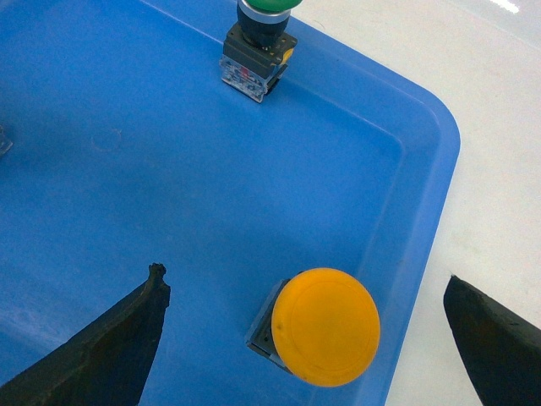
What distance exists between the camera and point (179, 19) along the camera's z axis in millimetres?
239

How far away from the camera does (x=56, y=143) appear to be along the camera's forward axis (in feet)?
0.634

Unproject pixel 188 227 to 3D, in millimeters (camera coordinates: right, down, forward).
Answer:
(-48, 8, 190)

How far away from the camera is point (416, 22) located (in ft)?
0.970

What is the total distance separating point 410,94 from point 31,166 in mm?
231

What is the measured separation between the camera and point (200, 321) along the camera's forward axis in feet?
0.571

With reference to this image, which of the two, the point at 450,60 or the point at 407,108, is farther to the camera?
the point at 450,60

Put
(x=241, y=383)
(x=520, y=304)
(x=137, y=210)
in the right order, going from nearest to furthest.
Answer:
(x=241, y=383) → (x=137, y=210) → (x=520, y=304)

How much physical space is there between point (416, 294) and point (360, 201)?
69 mm

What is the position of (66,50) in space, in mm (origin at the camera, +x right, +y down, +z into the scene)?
(-133, -105, 217)

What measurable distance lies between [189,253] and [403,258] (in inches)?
4.53

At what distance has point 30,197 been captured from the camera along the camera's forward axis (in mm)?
180

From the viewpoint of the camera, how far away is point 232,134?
8.53 inches

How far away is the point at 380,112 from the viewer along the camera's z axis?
23.3cm

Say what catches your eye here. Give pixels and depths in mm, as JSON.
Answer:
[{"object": "yellow-capped push button", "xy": [325, 326], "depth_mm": 110}]

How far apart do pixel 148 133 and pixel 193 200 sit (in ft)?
0.170

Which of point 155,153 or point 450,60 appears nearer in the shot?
point 155,153

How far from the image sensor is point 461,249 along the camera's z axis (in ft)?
0.730
